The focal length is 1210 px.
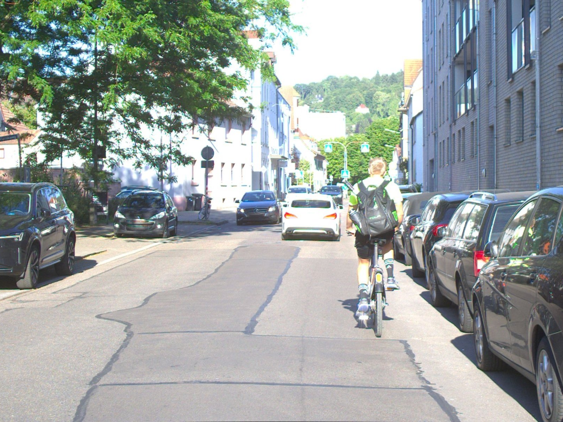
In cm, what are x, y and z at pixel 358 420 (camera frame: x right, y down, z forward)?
(51, 138, 802)

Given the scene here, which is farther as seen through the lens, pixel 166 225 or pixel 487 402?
pixel 166 225

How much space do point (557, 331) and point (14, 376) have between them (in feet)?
15.5

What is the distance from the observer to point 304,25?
32.3 metres

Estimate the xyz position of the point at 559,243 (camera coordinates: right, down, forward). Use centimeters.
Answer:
(186, 22, 806)

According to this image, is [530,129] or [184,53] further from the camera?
[184,53]

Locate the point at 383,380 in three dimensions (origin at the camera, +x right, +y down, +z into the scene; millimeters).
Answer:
(825, 1361, 9731)

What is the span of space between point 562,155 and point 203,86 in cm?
1182

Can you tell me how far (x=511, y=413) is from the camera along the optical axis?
8.51m

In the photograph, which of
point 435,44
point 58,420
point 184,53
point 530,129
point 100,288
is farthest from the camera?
point 435,44

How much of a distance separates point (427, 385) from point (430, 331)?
12.5 ft

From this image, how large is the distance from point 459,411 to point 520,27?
24170mm

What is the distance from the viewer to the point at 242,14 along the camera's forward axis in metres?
33.0

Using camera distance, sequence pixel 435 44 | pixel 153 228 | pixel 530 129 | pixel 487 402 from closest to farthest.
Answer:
pixel 487 402
pixel 530 129
pixel 153 228
pixel 435 44

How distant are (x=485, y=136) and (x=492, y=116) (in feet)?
8.55

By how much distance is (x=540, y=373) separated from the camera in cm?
837

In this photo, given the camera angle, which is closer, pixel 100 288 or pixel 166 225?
pixel 100 288

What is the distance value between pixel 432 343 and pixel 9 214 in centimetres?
1238

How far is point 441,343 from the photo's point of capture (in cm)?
1228

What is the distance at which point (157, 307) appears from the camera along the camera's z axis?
15.9 metres

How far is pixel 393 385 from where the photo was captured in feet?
31.2

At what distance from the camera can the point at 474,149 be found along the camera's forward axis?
1893 inches

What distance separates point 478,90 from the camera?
45.2 m
